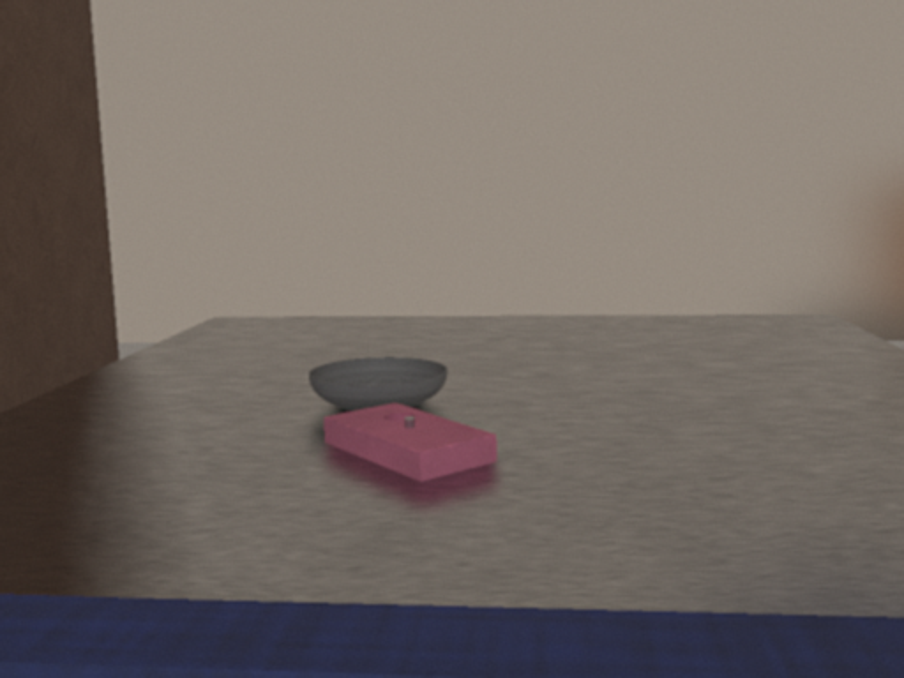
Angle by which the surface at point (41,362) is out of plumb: 0°
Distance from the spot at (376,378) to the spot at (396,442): 23.3 centimetres
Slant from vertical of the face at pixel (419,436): 89°
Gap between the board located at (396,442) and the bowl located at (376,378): 1.8 centimetres
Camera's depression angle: 10°
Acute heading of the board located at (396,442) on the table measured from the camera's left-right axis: 52°
